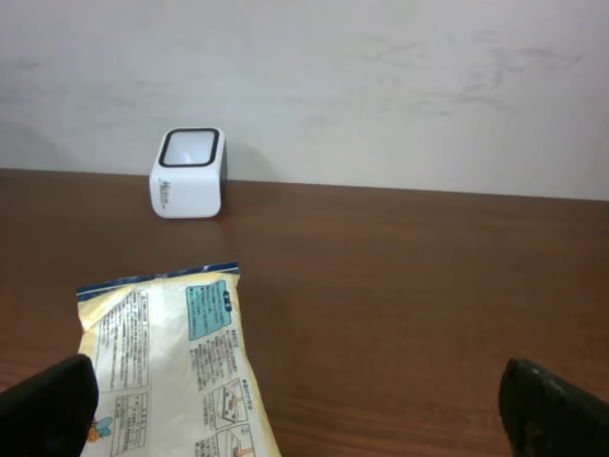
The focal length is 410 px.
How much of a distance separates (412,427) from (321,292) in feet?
0.512

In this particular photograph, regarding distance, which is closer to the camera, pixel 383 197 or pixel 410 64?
pixel 410 64

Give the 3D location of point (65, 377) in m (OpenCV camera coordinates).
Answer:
(-0.049, 0.030, 0.082)

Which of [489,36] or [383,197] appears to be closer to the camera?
[489,36]

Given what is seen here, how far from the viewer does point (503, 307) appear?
1.249 ft

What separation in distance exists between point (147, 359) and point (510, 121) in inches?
20.53

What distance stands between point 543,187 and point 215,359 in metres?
0.523

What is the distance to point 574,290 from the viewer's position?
404mm

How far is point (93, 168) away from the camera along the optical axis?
0.690m

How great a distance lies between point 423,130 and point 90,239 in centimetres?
45.8

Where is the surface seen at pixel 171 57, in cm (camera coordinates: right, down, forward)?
(-18.9, -24.3, 58.0)

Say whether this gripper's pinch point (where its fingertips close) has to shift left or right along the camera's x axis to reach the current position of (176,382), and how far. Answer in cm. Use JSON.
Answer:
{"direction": "left", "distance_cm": 8.2}

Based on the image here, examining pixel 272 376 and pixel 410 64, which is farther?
pixel 410 64

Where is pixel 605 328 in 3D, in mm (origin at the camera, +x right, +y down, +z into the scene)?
(260, 86, 357)

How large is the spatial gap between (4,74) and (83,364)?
74.4cm

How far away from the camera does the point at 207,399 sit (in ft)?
0.835

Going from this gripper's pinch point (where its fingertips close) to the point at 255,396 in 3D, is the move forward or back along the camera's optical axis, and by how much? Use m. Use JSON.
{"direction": "forward", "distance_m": 0.157}

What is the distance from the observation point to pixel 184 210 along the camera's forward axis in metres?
0.533

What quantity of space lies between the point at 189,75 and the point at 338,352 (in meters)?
0.452

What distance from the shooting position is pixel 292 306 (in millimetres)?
386

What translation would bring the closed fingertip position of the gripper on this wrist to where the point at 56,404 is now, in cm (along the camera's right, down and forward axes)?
(-4.6, 0.0, -1.6)

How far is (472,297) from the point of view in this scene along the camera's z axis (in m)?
0.394

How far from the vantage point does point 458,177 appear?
23.55 inches

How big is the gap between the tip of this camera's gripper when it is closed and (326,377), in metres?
0.231

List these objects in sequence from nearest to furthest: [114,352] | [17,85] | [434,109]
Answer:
[114,352], [434,109], [17,85]

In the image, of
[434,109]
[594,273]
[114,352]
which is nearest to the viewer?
[114,352]

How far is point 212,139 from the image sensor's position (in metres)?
0.567
